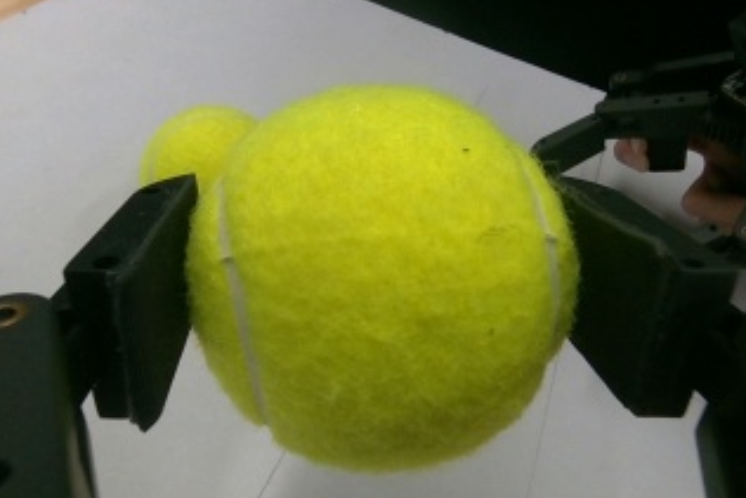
The breadth of the held tennis ball is about 2.6 in.
The held tennis ball has a depth from the camera of 3.0 in.
